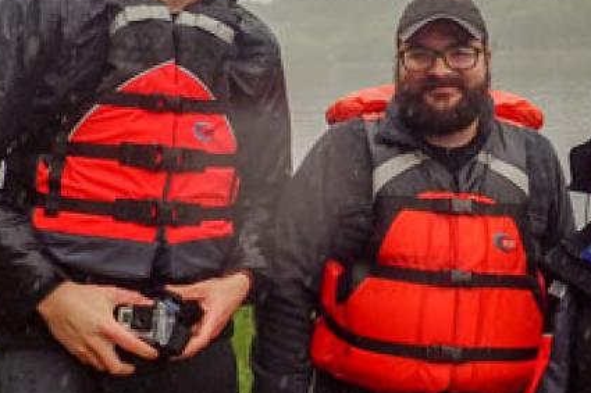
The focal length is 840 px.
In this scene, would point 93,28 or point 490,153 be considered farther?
point 490,153

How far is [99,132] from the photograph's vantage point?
2734 millimetres

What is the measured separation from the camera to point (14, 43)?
262 cm

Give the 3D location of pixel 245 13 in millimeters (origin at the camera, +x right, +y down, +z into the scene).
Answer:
(-184, -681, 3117)

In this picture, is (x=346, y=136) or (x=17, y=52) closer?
(x=17, y=52)

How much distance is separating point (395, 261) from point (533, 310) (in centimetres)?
57

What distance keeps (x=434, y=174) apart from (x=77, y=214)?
4.32 ft

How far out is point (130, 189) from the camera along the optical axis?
2762 millimetres

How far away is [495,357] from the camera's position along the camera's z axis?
3.13 m

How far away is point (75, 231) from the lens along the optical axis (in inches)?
107

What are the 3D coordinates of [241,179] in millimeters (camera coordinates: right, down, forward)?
(-196, -62, 3082)

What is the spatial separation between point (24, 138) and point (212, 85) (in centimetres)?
64

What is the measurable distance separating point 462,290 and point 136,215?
122cm

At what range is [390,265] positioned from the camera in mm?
3150

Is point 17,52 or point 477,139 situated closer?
point 17,52

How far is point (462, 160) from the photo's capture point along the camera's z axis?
3.23 m

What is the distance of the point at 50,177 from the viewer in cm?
272

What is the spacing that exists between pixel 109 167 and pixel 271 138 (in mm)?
649

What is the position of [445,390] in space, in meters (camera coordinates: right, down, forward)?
(0.56, 0.72, 3.11)

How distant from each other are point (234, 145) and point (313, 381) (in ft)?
3.68

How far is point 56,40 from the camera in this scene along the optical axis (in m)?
2.67
